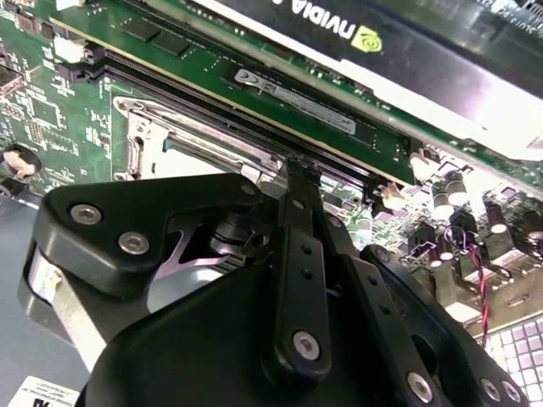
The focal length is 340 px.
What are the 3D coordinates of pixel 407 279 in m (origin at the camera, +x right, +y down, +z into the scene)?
(0.046, 0.026, 0.111)

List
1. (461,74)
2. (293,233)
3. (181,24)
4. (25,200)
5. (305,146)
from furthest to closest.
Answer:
(25,200) > (305,146) > (181,24) > (293,233) > (461,74)

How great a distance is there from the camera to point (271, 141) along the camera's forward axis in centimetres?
15.2

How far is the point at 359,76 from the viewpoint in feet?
0.19

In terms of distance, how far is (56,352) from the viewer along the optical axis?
0.20 meters

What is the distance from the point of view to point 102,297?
7.0 cm

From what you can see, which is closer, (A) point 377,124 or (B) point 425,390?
(B) point 425,390

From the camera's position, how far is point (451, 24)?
3.94 inches

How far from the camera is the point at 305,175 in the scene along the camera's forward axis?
5.98 inches

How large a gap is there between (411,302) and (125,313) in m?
0.08

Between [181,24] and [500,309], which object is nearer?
[181,24]

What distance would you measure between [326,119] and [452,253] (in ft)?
0.33

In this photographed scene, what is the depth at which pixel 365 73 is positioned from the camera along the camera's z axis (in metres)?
0.06

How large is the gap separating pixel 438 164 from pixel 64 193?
135 millimetres

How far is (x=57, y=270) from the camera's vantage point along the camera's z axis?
70 mm

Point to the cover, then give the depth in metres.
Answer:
(145,136), 0.171 metres

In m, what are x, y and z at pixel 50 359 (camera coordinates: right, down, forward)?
(-0.127, 0.091, 0.192)

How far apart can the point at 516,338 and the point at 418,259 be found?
0.06 m
